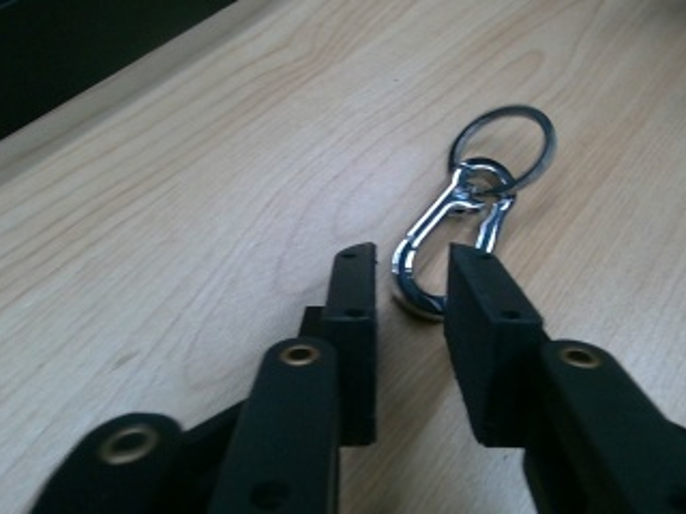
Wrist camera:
The distance between the lens and the key clip near (453, 228) is 12.6 centimetres.
The distance between the lens and point (560, 472) is 6.1 centimetres.
The distance between the lens and point (269, 367) is 6.4 centimetres.
The distance between the lens and point (264, 288) is 11.7 centimetres.
The distance between the lens and point (667, 258) is 12.3 centimetres.
